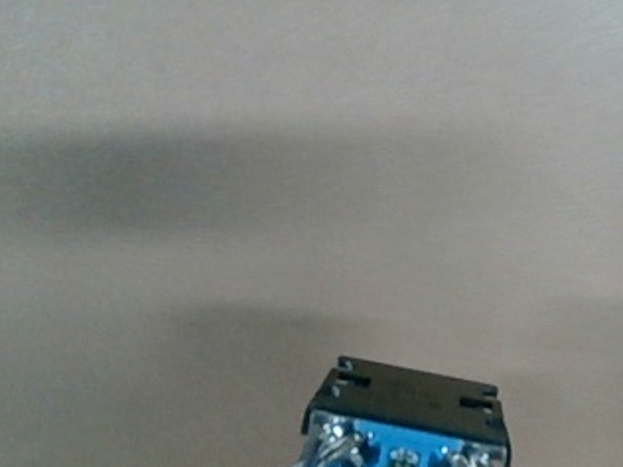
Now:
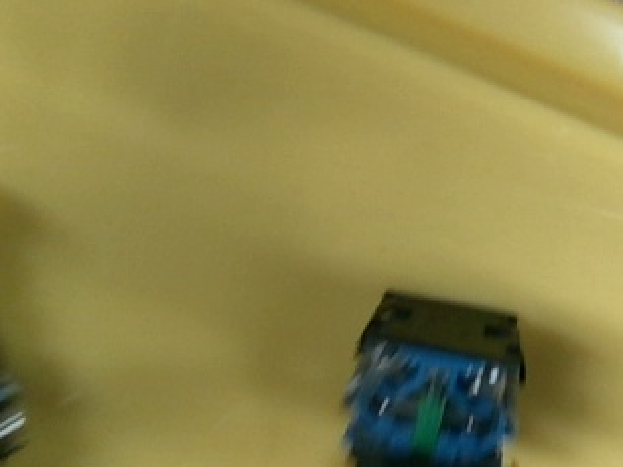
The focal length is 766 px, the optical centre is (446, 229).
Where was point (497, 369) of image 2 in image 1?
moved
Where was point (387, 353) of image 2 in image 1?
moved
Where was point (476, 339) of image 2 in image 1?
moved
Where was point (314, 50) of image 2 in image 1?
out of view
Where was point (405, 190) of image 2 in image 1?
out of view
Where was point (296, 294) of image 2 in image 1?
out of view
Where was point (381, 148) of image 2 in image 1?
out of view
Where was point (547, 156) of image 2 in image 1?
out of view
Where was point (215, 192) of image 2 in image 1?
out of view
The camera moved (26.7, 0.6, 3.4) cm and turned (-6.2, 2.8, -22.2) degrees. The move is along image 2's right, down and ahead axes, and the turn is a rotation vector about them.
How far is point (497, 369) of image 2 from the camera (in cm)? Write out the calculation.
Same point in image 1: it moved, so can't triangulate
Depth by eye ≈ 15.8 cm
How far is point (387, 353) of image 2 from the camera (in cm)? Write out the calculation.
Same point in image 1: it moved, so can't triangulate
Depth by eye ≈ 15.9 cm
